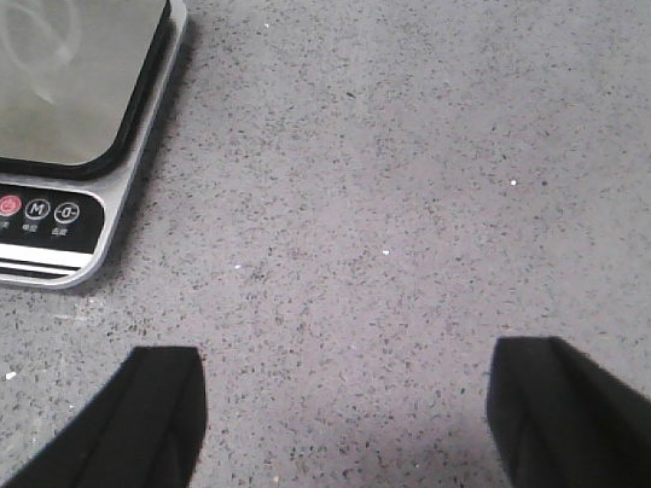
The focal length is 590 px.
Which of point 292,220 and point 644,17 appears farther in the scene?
point 644,17

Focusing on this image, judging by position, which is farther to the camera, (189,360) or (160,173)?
(160,173)

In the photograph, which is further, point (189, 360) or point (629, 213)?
point (629, 213)

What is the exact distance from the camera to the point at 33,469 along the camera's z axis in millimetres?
76

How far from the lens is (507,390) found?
100 mm

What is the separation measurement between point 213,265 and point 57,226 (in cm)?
7.6

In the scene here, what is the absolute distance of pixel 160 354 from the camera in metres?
0.104

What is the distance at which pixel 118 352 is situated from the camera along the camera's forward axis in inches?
11.17

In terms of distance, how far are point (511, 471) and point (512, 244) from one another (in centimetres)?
23.6

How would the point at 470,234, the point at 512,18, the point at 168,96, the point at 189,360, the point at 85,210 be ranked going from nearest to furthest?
the point at 189,360, the point at 85,210, the point at 470,234, the point at 168,96, the point at 512,18

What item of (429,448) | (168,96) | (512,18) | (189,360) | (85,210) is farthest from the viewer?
(512,18)

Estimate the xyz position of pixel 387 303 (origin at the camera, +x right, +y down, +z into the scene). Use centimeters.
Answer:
(3.1, 3.0, 30.0)

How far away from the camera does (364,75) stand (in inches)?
14.88

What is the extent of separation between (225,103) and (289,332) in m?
0.154

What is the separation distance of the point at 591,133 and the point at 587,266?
0.309 feet

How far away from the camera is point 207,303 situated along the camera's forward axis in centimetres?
29.7

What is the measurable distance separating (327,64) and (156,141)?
0.395 feet

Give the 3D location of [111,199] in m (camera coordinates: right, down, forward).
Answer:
(-0.107, -0.022, 0.299)

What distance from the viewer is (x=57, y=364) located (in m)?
0.281

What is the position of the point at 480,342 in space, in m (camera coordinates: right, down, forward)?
(0.075, 0.048, 0.292)

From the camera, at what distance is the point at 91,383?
0.277 meters

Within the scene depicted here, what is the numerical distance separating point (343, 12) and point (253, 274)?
0.684ft

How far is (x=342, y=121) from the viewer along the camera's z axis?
1.176 ft
